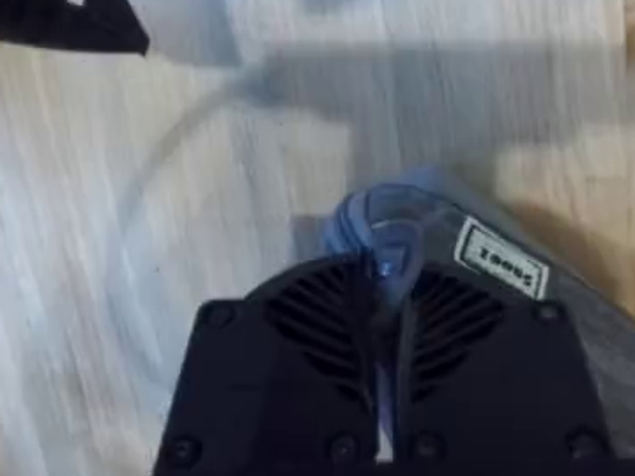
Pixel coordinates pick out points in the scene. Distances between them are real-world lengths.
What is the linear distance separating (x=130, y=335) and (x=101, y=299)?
0.065 ft

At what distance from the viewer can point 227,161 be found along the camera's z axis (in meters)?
0.271

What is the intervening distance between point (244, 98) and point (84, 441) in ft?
0.582

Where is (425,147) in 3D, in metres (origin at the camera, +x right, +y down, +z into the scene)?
(0.044, -0.037, 0.261)

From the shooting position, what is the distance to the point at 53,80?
271 mm

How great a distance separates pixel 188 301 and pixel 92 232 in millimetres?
49

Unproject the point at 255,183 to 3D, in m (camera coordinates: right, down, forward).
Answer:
(-0.025, -0.023, 0.272)

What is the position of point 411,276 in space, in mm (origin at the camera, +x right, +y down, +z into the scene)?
(27, 11, 182)

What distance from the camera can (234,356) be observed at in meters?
0.155

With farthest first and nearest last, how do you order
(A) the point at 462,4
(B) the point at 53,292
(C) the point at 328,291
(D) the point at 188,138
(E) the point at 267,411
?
1. (B) the point at 53,292
2. (D) the point at 188,138
3. (A) the point at 462,4
4. (C) the point at 328,291
5. (E) the point at 267,411

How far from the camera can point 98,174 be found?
279 millimetres

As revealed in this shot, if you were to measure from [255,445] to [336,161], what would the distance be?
0.154 m

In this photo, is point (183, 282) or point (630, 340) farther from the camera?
point (183, 282)

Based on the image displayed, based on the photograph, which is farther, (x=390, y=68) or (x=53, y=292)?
(x=53, y=292)

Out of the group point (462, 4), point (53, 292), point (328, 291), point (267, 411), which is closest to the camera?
point (267, 411)

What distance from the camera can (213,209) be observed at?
27.7 centimetres

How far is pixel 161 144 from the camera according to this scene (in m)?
0.273

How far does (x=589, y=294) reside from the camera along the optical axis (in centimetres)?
21.0

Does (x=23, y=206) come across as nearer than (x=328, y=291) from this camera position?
No

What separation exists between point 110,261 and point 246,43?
110 mm

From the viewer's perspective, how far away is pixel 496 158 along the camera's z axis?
0.258 metres

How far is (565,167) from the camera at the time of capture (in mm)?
256

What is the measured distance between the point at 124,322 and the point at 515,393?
20.3 centimetres
